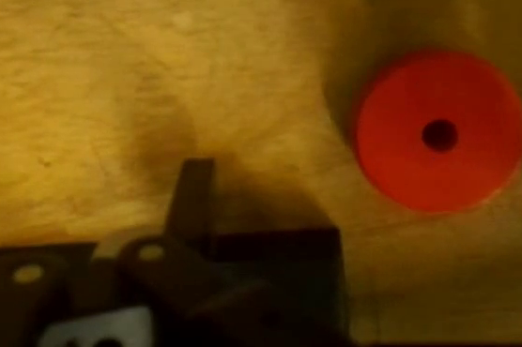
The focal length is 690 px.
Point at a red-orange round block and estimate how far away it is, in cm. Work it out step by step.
Position in the image: (438, 119)
Opposite edges: (435, 212), (442, 51)
Span in the image = √((442 - 435)² + (212 - 51)²) = 161 px
True span ≈ 3.6 cm
Depth = focal length · true span / span in the image = 690 · 3.6 / 161 = 15.4 cm
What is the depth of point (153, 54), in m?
0.158
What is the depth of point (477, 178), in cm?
14.9
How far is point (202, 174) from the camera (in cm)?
14.9
